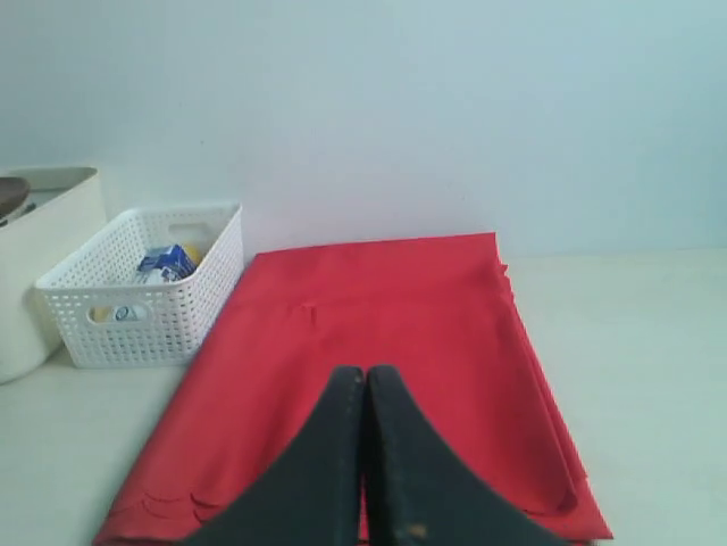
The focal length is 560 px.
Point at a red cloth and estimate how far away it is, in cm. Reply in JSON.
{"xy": [423, 306], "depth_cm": 57.9}
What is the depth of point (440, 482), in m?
0.075
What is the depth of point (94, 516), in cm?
38.2
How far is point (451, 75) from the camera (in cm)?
59.9
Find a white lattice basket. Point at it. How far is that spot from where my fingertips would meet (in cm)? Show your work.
Where the fingertips would meet: at (358, 400), depth: about 12.0 cm
White lattice basket: at (122, 250), depth: about 64.2 cm
Forward = object depth - fingertip depth = 64.2 - 12.0 = 52.2 cm
Right of the fingertips: about -27.2 cm
Down from the fingertips: about -3.3 cm
Straight-line distance = sqrt(forward^2 + right^2 + down^2) = sqrt(52.2^2 + (-27.2)^2 + (-3.3)^2) = 59.0 cm
